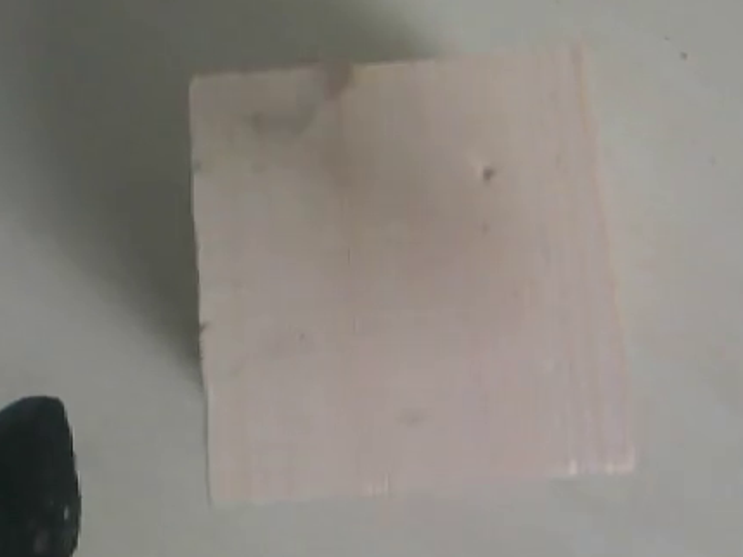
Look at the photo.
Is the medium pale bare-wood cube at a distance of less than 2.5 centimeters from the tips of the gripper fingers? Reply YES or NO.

NO.

